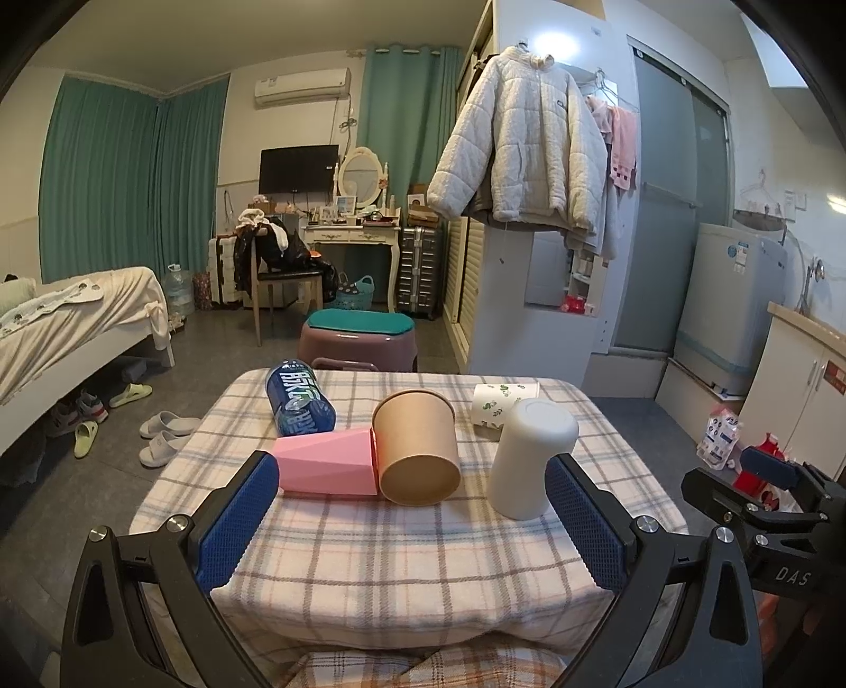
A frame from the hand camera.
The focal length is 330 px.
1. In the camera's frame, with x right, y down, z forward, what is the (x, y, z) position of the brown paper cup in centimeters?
(0.5, 5.4, 29.7)
